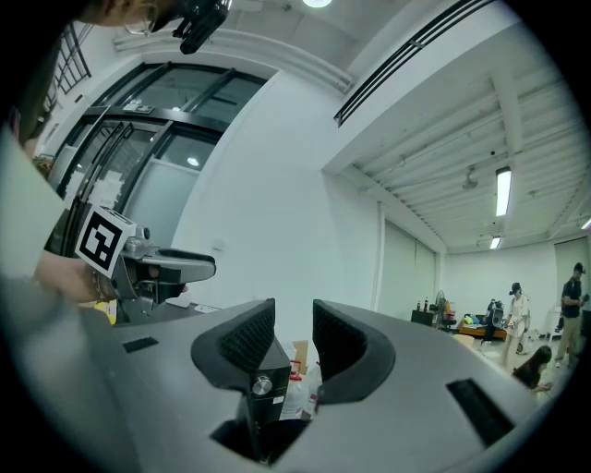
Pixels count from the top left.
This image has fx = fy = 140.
Point (x=210, y=251) and point (x=287, y=126): distance?
1: 1.7 metres
2: 3.1 metres
1
the depth at point (x=210, y=251)?
1: 0.6 metres
2: 1.0 metres
2
How far away does point (x=287, y=126) sit from the point where this was shot?
1: 1.5 metres
2: 0.8 metres
1
Let me know the depth of point (x=390, y=161).
1: 0.3 metres
2: 0.8 metres
3: 1.5 metres
4: 0.5 metres
3
Please tell me whether point (x=237, y=110) or point (x=362, y=150) is farther from the camera.
1: point (x=237, y=110)
2: point (x=362, y=150)
1
Need the farther of point (x=408, y=284) and point (x=225, y=274) from the camera.
1: point (x=225, y=274)
2: point (x=408, y=284)
2
